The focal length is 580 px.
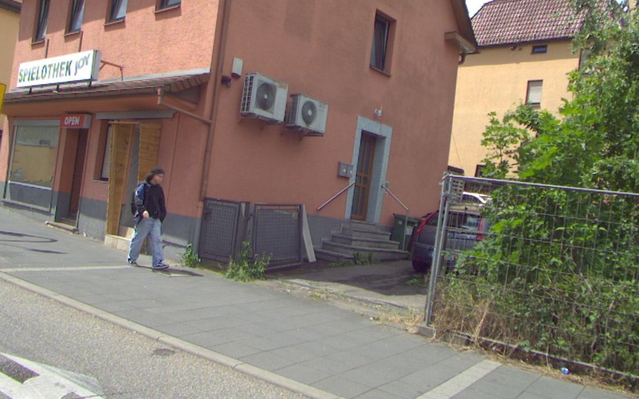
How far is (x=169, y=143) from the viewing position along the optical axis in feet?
36.5

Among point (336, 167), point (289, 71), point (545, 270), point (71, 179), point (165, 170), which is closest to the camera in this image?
point (545, 270)

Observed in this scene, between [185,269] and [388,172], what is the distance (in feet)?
21.6

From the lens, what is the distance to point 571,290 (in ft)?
21.7

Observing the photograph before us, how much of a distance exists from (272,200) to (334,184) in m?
1.94

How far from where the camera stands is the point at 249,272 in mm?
9772

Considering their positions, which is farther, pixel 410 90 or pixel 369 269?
pixel 410 90

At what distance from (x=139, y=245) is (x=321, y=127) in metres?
4.46

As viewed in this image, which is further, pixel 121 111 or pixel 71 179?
pixel 71 179

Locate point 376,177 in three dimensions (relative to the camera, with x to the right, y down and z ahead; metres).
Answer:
(1.42, -0.52, 14.71)

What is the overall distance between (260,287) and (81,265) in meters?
2.84

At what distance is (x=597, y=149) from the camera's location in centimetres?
708

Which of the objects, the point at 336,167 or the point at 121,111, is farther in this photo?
the point at 336,167

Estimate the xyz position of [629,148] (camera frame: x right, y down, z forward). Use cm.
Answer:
(423, -67, 815)

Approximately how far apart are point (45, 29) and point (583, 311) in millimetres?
15615

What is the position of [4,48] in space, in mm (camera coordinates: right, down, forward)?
(-15053, -6934, 27233)

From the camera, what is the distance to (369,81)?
46.1 ft

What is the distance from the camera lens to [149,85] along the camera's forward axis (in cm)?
1044

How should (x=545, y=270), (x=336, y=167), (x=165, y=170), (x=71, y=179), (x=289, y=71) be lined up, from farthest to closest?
(x=71, y=179)
(x=336, y=167)
(x=289, y=71)
(x=165, y=170)
(x=545, y=270)

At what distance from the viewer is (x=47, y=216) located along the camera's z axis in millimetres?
14514

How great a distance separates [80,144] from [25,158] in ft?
8.61

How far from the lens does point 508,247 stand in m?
7.13

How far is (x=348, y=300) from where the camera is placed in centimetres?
891
